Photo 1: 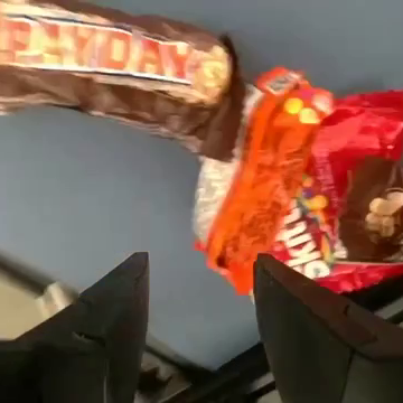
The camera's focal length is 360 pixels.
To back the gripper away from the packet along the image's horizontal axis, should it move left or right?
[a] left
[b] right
[b] right
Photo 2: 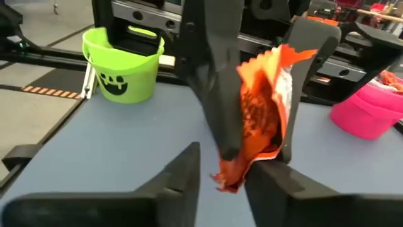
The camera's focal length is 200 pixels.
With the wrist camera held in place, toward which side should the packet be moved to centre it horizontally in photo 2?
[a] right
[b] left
[b] left
